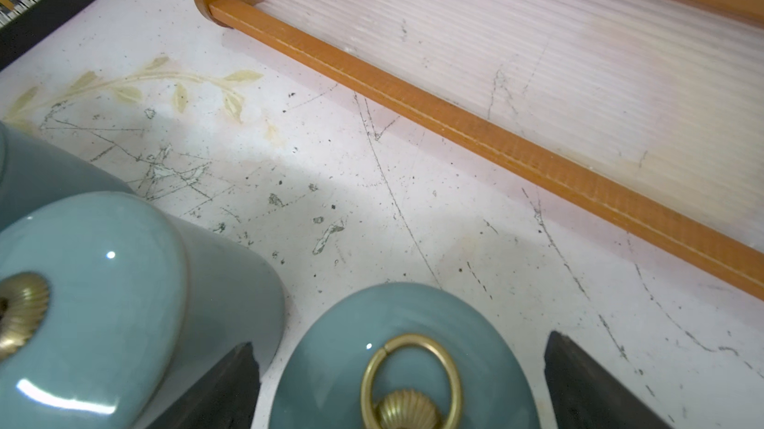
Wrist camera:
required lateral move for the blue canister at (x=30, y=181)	left
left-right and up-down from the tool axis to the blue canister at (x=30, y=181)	left: 15.8 cm / up: 2.8 cm
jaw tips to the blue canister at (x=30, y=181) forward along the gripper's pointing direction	5.5 cm
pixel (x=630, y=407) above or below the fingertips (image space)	below
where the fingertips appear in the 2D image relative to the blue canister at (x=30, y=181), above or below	below
